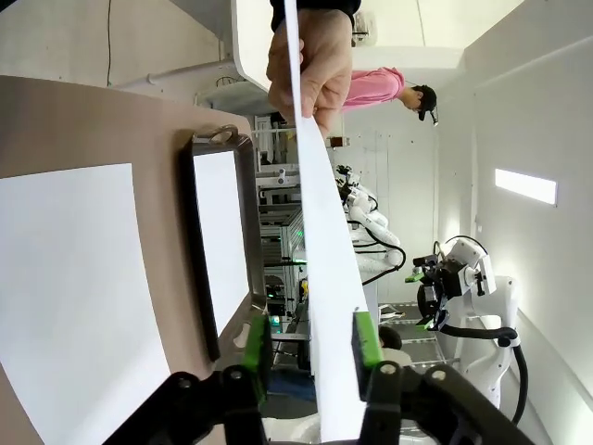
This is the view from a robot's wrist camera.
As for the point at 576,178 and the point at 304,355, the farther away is the point at 304,355.
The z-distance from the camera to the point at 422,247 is 5.2 meters.
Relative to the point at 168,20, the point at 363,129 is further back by 3.3 meters.
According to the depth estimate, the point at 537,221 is 2.2 meters from the camera.
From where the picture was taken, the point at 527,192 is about 2.3 meters away.
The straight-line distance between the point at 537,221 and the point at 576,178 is 0.6 meters.
